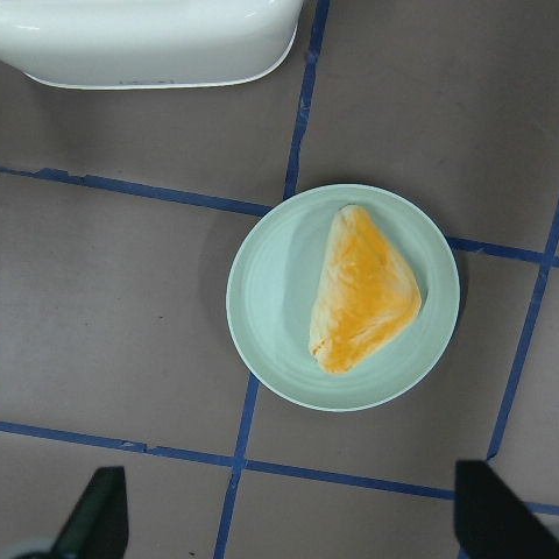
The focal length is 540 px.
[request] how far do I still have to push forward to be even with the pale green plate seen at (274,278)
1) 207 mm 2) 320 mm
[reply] 2)
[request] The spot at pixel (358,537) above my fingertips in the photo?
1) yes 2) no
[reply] 2)
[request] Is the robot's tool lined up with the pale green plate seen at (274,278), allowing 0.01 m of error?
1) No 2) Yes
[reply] 1)
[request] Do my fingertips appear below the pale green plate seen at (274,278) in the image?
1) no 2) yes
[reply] 2)
